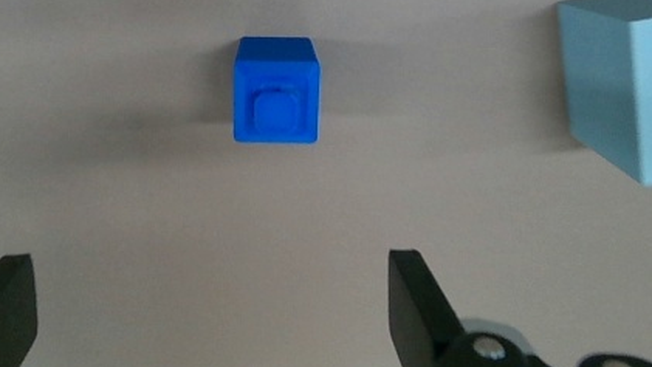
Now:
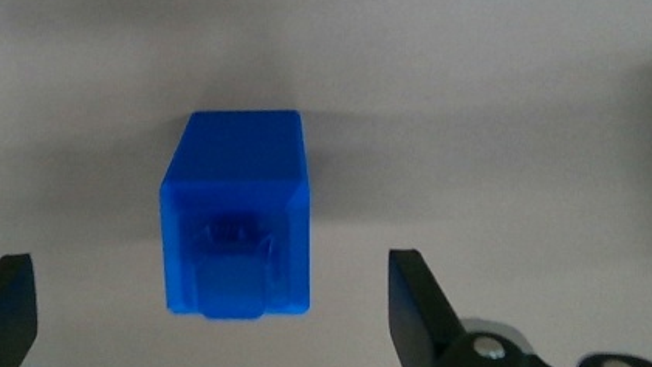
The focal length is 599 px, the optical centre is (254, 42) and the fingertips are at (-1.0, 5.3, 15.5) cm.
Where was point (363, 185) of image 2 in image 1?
[350, 88]
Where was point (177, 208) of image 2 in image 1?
[244, 75]
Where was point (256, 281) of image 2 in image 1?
[290, 112]
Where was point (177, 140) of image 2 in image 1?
[234, 51]
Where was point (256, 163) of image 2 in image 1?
[288, 56]
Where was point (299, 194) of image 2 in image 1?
[314, 68]
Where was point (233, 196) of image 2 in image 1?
[276, 69]
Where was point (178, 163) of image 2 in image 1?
[241, 55]
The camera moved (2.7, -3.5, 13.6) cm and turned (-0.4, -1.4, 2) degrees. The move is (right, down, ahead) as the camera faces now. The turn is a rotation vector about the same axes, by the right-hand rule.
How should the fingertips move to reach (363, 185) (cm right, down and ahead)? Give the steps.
Same point in image 1: (350, 88)
Lens distortion: small
Corrected for the turn = (350, 88) rotated by (0.4, 1.4, -2) degrees = (367, 80)
Shift in y = 80 − 185 = -105 px
Pixels from centre = 80 − 42 = 38 px
Depth = (focal length × move down − pixels from centre × move ahead) ÷ shift = (599 × (-3.5) − 38 × 13.6) ÷ (-105) = (-2096.5 − 516.8) ÷ (-105) = -2613.3 ÷ (-105) = 24.9 cm
Right of the camera = (x − centre x) × depth ÷ focal length = (363 − 254) × 24.9 ÷ 599 = 4.5 cm
Down from the camera = (y − centre y) × depth ÷ focal length = (185 − 42) × 24.9 ÷ 599 = 5.9 cm
Offset = (right, down, depth) − fingertips = (4.5, 5.9, 24.9) − (-1.0, 5.3, 15.5) = (5.5, 0.6, 9.4) cm
Would closing now pinch that exact spot? no
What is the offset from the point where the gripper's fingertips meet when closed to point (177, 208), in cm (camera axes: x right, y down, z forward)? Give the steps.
Same point in image 1: (244, 75)
Lens distortion: small
Corrected for the turn = (244, 75) rotated by (0.4, 1.4, -2) degrees = (260, 71)
Shift in y = 71 − 208 = -137 px
Pixels from centre = 71 − 42 = 29 px
Depth = (focal length × move down − pixels from centre × move ahead) ÷ shift = (599 × (-3.5) − 29 × 13.6) ÷ (-137) = (-2096.5 − 394.4) ÷ (-137) = -2490.9 ÷ (-137) = 18.2 cm
Right of the camera = (x − centre x) × depth ÷ focal length = (177 − 254) × 18.2 ÷ 599 = -2.3 cm
Down from the camera = (y − centre y) × depth ÷ focal length = (208 − 42) × 18.2 ÷ 599 = 5.0 cm
Offset = (right, down, depth) − fingertips = (-2.3, 5.0, 18.2) − (-1.0, 5.3, 15.5) = (-1.3, -0.3, 2.7) cm
Would closing now pinch that exact spot? no
